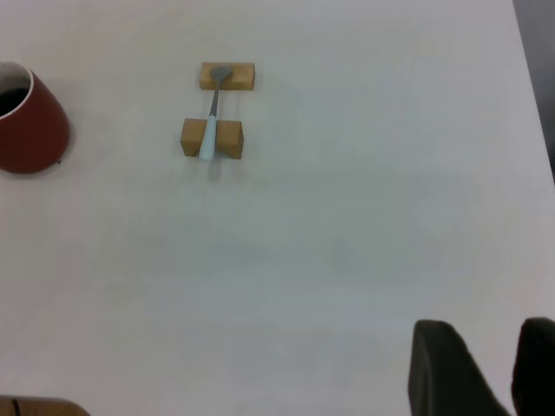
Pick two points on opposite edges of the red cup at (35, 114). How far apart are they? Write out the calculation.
Physical size ≈ 10.3 cm
Endpoints: (35, 74), (35, 172)
Size in pixels = 172 - 74 = 98 px
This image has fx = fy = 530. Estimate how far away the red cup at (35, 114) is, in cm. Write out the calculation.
Distance from the camera = focal length * physical size / size in pixels = 530 * 10.3 / 98 = 55.7 cm
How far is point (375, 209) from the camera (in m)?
0.537
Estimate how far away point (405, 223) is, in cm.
52.8
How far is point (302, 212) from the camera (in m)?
0.537
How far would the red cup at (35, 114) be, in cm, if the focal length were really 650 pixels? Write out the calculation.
Distance from the camera = focal length * physical size / size in pixels = 650 * 10.3 / 98 = 68.3 cm
